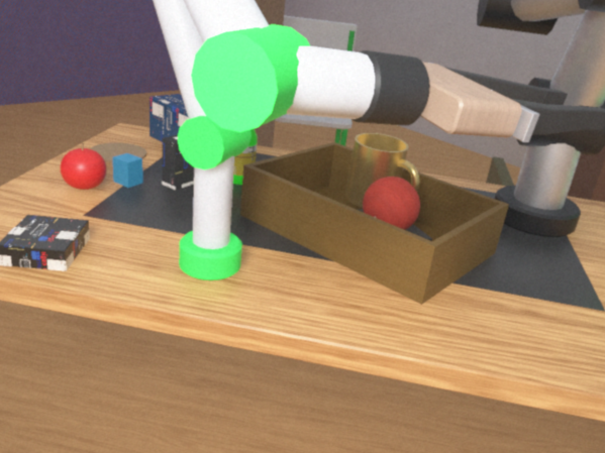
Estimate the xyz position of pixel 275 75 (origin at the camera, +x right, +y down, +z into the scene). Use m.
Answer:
(-0.015, -0.082, 0.319)

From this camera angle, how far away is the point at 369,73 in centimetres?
36.7

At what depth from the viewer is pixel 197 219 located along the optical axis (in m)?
0.66

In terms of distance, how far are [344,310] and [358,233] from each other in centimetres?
10.5

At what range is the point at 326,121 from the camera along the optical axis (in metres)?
2.71

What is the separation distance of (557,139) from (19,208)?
74.7 centimetres

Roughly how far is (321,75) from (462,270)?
1.478ft

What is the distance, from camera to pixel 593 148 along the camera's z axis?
84.4cm

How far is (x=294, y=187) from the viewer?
75.5 centimetres

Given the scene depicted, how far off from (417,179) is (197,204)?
11.56 inches

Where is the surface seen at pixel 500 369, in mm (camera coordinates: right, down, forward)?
(196, 142, 576)

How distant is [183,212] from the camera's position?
0.83 m

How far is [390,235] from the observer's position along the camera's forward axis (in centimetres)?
67.4

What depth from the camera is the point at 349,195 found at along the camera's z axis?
81.9 cm

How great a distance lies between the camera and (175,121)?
104.2 centimetres

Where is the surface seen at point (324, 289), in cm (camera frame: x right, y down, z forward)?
(2.6, 7.3, 68.0)
